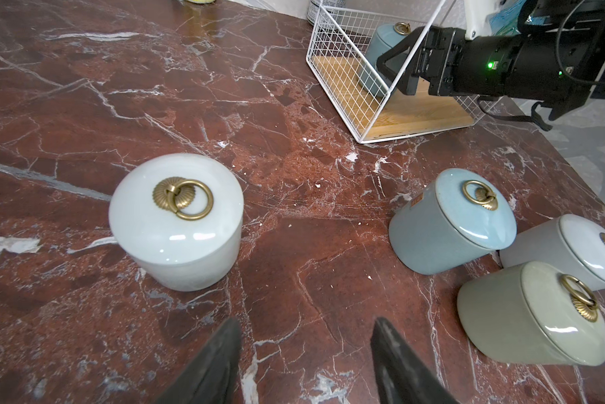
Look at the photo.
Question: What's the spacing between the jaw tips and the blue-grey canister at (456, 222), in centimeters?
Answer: about 16.4 centimeters

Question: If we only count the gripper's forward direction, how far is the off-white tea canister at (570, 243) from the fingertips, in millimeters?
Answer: about 128 millimeters

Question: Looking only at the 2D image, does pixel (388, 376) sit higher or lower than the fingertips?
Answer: lower

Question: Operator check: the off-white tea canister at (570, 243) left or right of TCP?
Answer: right

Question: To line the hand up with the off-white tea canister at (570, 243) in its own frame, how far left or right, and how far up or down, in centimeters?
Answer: right: 27.6 centimeters and down: 5.4 centimeters

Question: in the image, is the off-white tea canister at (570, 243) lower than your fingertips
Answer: no

